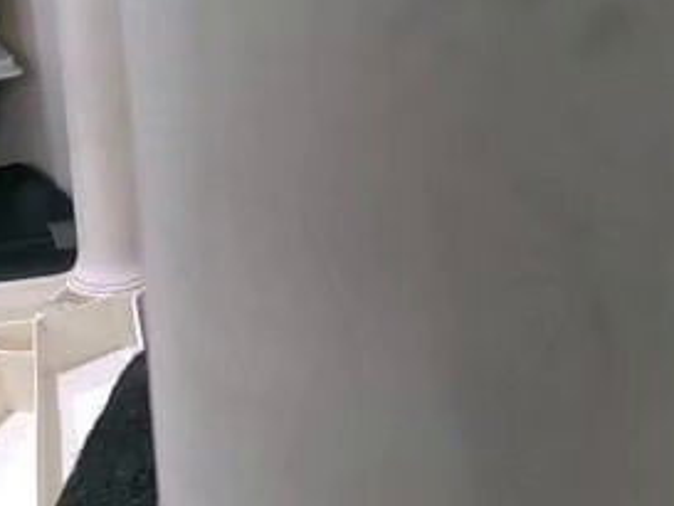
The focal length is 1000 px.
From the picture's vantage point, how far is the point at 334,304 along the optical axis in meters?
0.06

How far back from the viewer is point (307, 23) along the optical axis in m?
0.05

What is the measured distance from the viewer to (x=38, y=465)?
0.41m

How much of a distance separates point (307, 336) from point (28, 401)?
437 mm

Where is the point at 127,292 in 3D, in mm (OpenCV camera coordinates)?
(-112, 21, 531)

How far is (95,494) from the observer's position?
0.231ft

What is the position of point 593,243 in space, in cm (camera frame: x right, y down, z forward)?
(1.3, 0.0, 5.2)

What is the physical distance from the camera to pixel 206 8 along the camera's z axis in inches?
2.11

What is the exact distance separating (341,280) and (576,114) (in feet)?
0.05

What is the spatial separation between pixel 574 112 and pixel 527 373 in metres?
0.01

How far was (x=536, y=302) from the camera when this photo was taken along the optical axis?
0.174ft

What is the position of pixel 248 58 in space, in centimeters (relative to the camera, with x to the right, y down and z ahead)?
(-0.5, -1.0, 5.3)

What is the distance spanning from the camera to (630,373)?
2.13 inches

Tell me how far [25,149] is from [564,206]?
786 mm

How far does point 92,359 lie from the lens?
1.615 ft

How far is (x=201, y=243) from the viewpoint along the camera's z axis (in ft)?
0.19
